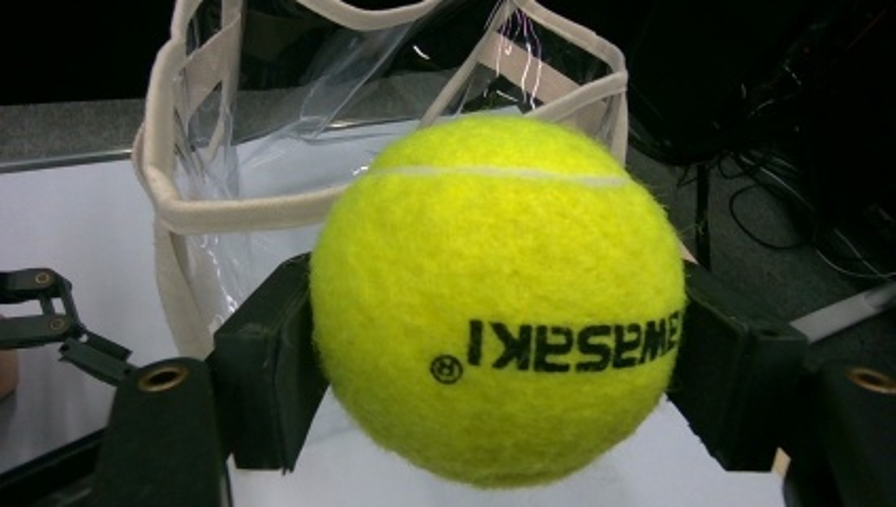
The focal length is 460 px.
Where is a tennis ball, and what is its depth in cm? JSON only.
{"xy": [499, 269], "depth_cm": 6.0}
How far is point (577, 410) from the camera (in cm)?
6.3
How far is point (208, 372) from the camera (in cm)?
6.4
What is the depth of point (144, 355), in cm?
29.8
